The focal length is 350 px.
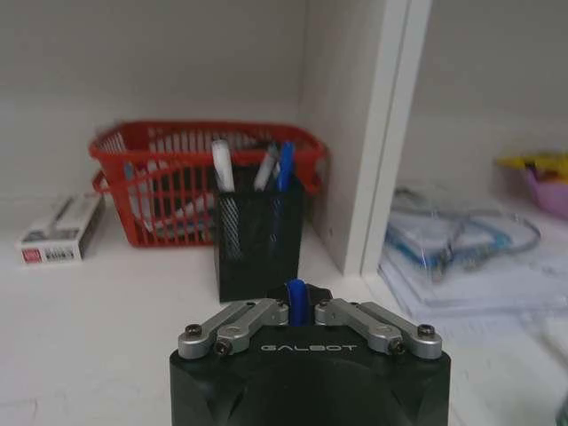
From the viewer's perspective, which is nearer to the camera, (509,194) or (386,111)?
(386,111)

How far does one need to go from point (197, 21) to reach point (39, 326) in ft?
1.270

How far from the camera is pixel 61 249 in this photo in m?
0.349

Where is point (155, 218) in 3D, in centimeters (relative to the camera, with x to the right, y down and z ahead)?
(-13.1, 0.4, 36.6)

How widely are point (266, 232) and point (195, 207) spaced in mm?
113

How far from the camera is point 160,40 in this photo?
0.443 meters

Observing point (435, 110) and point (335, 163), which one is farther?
point (435, 110)

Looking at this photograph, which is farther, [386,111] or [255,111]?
[255,111]

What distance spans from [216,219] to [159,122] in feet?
0.850

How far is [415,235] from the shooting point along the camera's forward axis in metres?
0.365

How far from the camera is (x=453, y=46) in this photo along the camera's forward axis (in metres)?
0.520

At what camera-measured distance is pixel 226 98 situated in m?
0.489

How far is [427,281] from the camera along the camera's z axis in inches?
13.00

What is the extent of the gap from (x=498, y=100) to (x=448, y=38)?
0.479 feet

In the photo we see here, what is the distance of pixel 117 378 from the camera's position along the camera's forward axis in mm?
234

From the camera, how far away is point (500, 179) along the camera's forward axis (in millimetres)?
638

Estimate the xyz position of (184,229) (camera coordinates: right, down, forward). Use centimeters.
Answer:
(-10.5, 1.5, 38.0)

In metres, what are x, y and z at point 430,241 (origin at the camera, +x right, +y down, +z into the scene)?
(0.158, 0.028, 0.361)

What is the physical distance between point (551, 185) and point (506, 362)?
385 millimetres

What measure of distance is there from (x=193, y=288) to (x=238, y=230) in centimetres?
8.8

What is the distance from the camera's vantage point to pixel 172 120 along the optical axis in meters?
0.486

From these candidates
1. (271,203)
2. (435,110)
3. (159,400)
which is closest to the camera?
(159,400)

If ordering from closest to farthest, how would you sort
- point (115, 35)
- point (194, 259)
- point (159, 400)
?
1. point (159, 400)
2. point (194, 259)
3. point (115, 35)
